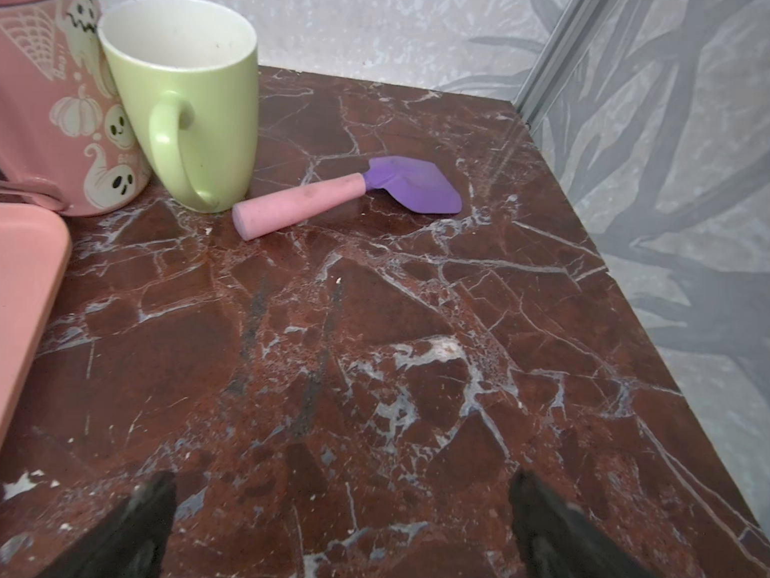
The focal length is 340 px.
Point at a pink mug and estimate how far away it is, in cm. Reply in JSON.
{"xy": [14, 62], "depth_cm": 15.6}
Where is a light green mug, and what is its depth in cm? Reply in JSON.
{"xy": [177, 44], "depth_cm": 21.8}
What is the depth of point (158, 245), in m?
0.235
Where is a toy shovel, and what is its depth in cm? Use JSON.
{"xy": [413, 181], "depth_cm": 27.8}
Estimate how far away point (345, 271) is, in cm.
25.1
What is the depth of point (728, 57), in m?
0.270
